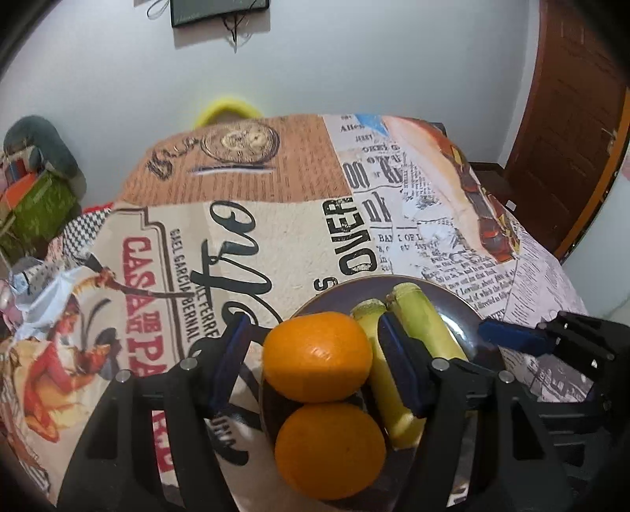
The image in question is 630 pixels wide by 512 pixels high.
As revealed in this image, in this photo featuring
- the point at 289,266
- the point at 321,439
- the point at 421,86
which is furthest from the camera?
the point at 421,86

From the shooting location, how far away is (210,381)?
0.066m

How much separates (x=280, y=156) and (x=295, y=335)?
12.14 inches

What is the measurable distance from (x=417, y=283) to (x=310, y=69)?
1106mm

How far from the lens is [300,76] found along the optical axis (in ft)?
2.929

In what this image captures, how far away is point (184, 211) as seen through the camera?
0.887 ft

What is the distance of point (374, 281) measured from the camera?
0.202m

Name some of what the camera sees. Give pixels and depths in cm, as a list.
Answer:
- plate [469,315]: 17.9 cm

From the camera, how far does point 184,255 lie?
9.58 inches

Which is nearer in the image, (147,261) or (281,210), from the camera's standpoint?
(147,261)

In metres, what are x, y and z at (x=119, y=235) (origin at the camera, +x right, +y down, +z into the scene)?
(-0.237, -0.023, 0.220)

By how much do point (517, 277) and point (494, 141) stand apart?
1965 mm

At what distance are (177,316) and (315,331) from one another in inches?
6.01

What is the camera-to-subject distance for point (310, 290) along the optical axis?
0.231 m

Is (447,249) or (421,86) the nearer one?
(447,249)

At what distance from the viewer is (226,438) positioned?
0.410 ft

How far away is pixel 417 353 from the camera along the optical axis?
8.2 centimetres

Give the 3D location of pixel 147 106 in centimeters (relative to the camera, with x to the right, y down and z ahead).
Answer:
(-77.0, -67.7, 74.9)
